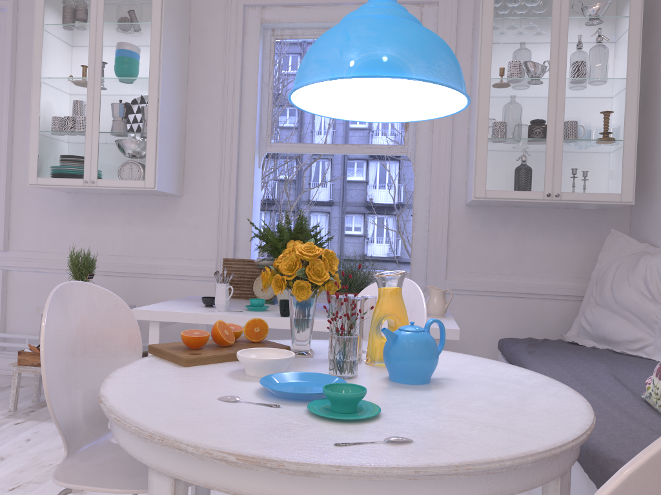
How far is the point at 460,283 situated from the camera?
3448mm

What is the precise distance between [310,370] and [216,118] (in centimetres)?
257

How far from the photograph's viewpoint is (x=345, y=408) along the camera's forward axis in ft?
3.64

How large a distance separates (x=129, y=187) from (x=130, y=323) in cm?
193

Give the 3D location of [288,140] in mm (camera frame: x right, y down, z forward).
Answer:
(-279, -704, 3773)

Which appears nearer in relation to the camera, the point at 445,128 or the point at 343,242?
the point at 445,128

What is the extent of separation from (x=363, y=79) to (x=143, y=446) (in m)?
1.45

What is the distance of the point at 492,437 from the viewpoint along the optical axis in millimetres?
1023

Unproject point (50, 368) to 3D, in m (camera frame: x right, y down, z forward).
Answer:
(-0.62, 0.27, 1.27)

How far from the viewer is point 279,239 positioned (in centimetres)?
304

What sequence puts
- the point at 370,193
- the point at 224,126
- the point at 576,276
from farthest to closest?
the point at 370,193 → the point at 224,126 → the point at 576,276

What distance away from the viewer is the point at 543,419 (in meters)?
1.14

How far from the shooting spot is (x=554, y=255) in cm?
339

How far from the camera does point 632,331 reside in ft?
9.21

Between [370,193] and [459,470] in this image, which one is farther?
[370,193]

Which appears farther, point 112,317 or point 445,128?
point 445,128

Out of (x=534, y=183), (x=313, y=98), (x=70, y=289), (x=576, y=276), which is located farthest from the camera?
(x=576, y=276)

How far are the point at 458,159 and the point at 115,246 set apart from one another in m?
2.28

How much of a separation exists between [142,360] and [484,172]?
2147 millimetres

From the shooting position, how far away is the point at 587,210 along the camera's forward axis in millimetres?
3370

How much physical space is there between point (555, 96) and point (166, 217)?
8.00 ft

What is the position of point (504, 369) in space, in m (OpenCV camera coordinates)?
(0.49, 0.35, 1.62)

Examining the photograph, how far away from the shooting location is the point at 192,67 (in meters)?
3.71
